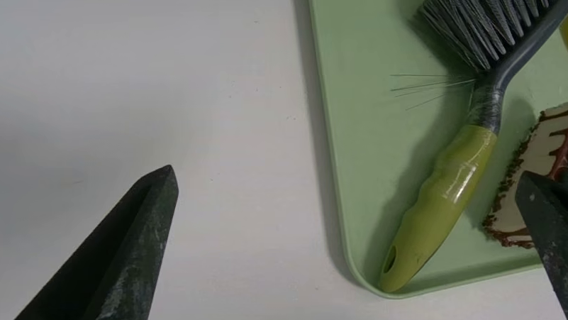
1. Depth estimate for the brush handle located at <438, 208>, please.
That's 26.7 centimetres.
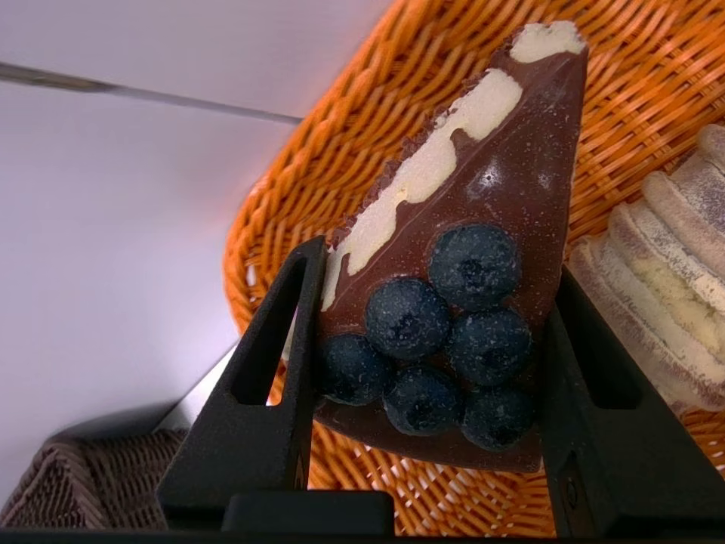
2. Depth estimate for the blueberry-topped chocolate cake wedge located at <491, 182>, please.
That's 9.0 centimetres.
